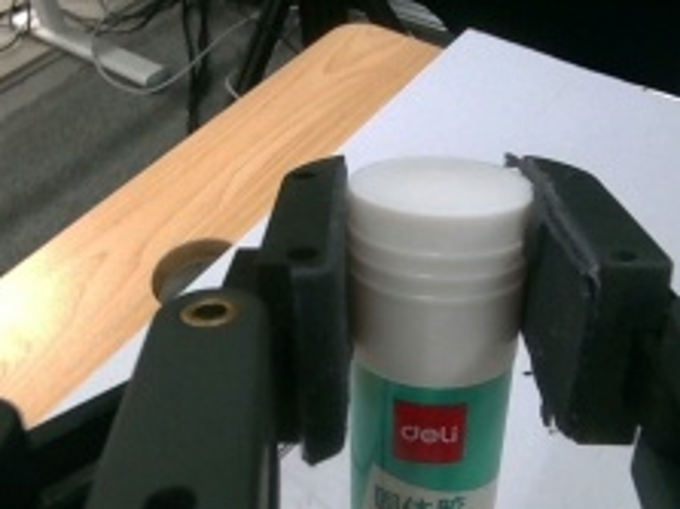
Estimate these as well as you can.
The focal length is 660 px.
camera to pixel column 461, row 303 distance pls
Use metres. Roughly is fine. I'd estimate 0.09m.
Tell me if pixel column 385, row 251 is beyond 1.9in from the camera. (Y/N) Y
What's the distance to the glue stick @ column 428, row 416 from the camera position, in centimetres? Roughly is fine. Close to 10cm.
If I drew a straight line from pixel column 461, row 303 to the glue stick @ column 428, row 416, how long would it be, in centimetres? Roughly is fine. Close to 2cm.
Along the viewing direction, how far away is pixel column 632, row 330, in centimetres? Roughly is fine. That's 8cm.
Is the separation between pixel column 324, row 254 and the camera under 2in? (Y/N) N
